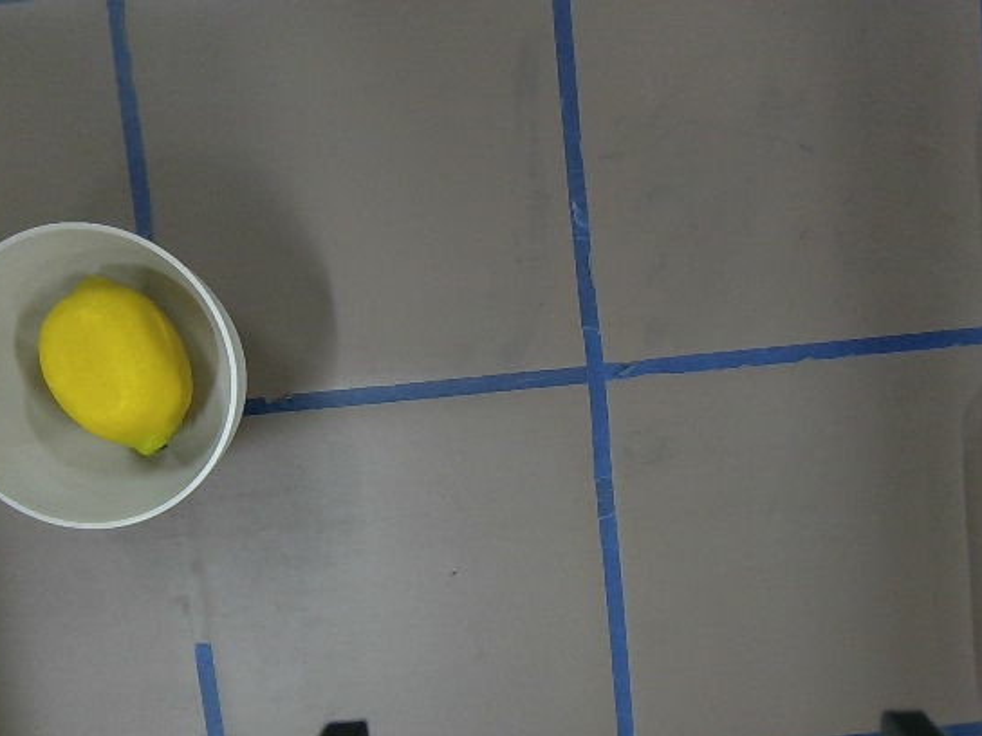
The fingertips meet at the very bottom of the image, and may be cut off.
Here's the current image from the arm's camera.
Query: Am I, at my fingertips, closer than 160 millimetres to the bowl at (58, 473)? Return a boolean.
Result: false
